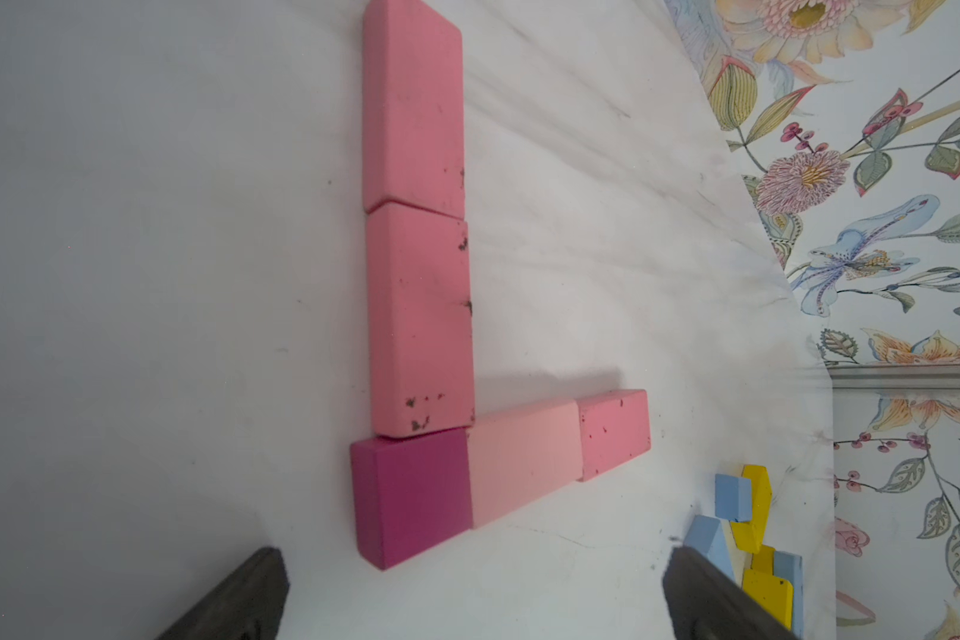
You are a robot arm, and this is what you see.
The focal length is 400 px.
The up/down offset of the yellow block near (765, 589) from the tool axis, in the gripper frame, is 0.21 m down.
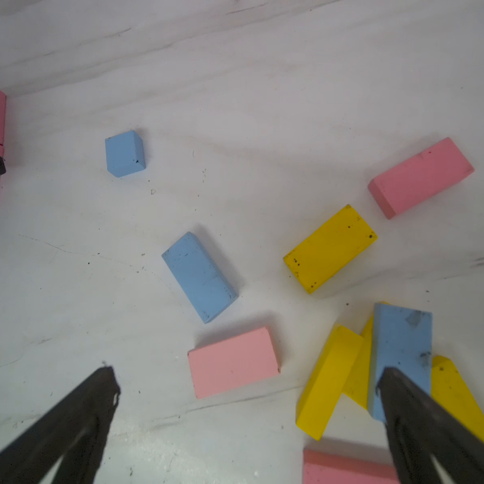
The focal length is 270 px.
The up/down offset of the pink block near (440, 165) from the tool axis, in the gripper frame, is 0.04 m up.
